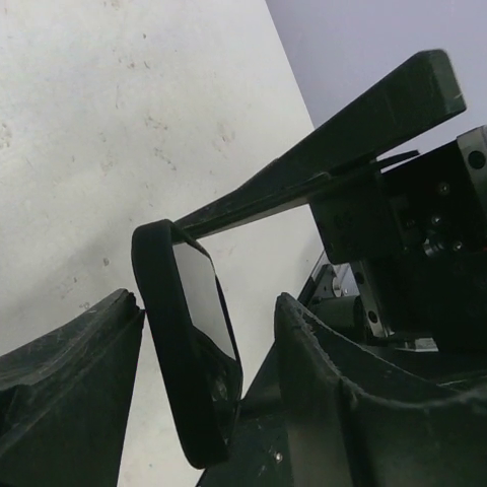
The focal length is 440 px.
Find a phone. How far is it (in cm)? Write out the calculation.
Location: (171, 263)
Edge pixels: (161, 220), (226, 459)
Apparent size = √((226 − 161)² + (459 − 220)²) = 248 px
Physical size ≈ 7.1 cm
Depth = focal length × physical size / apparent size = 440 × 7.1 / 248 = 12.6 cm
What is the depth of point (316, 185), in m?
0.17
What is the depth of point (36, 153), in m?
0.29
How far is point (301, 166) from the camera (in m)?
0.16
